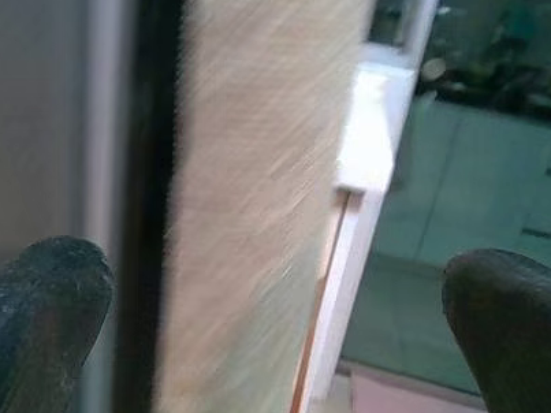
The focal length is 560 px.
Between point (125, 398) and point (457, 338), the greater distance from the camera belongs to point (125, 398).
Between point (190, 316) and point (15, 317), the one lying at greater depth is point (190, 316).
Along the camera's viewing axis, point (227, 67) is 99 mm out.
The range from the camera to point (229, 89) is 101 mm.
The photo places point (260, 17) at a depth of 99 mm.
